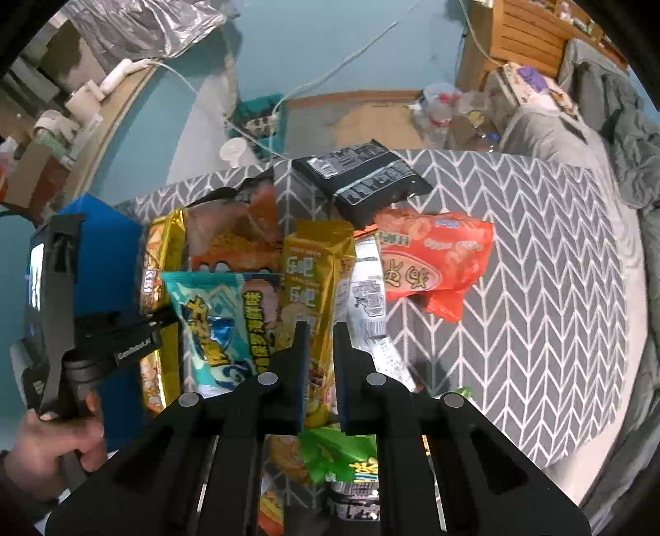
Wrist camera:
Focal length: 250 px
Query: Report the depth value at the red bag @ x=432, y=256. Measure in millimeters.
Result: approx. 190 millimeters
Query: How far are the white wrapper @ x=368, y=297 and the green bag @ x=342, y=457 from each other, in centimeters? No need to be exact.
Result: approx. 11 centimeters
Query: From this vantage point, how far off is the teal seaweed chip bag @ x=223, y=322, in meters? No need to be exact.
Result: approx. 0.16 meters
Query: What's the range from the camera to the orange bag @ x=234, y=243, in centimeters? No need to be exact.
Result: approx. 18 centimeters
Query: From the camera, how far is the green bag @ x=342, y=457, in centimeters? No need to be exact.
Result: approx. 13 centimeters
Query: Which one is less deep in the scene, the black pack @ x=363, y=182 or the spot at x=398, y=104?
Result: the black pack @ x=363, y=182
